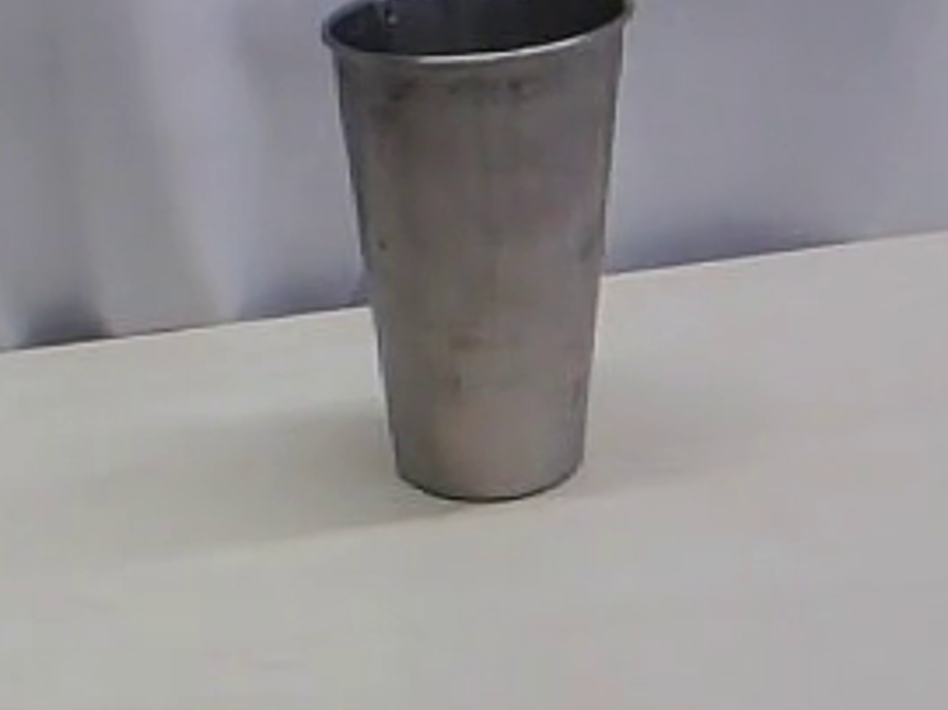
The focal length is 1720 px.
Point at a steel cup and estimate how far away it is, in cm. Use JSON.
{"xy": [477, 229], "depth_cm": 48.8}
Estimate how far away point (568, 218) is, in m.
0.496
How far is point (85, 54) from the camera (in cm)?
63.8
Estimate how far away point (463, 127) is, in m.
0.469
